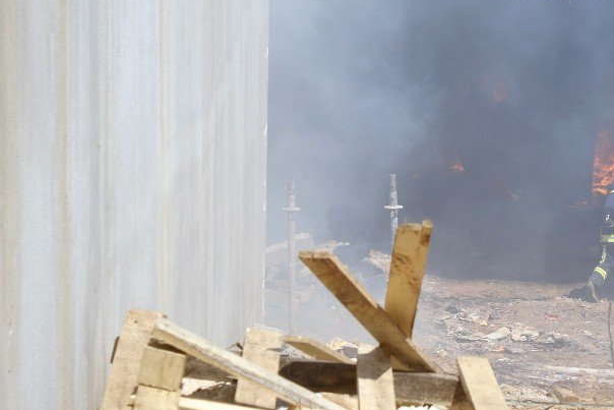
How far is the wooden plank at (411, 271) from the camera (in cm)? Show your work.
Endpoints: (426, 220), (407, 338)
Real size ≈ 40.3 cm
Size in pixels = √((426 - 407)² + (338 - 220)²) = 120 px
Focal length ≈ 2220 px
Depth = focal length × real size / size in pixels = 2220 × 40.3 / 120 = 745.5 cm
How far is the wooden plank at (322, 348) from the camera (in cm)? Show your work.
Endpoints: (284, 339), (352, 362)
Real size ≈ 27.1 cm
Size in pixels = √((352 - 284)² + (362 - 339)²) = 72 px
Depth = focal length × real size / size in pixels = 2220 × 27.1 / 72 = 835.6 cm
